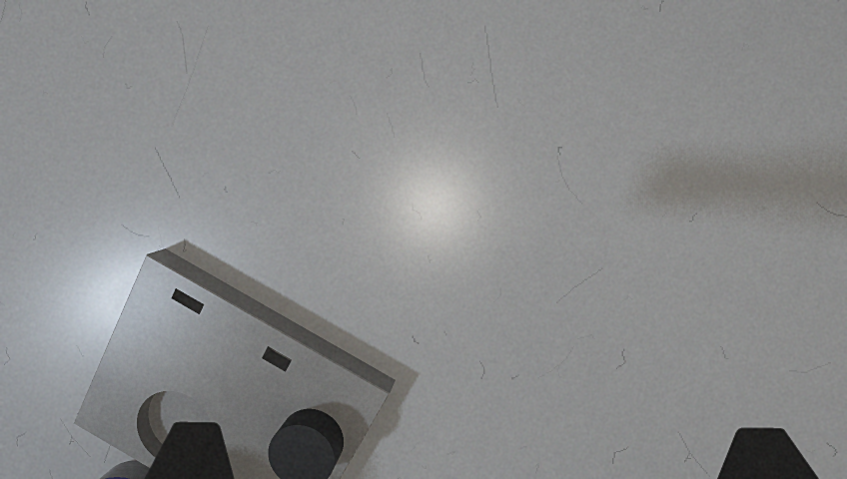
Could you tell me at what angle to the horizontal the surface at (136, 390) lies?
0 degrees
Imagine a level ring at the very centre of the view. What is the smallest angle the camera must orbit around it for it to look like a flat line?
78 degrees
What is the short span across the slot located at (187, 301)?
6 mm
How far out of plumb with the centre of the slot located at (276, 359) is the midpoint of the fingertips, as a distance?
100 mm
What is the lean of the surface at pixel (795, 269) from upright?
90 degrees
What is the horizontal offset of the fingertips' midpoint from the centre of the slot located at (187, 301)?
137 mm
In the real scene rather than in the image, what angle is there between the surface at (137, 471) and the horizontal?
90 degrees
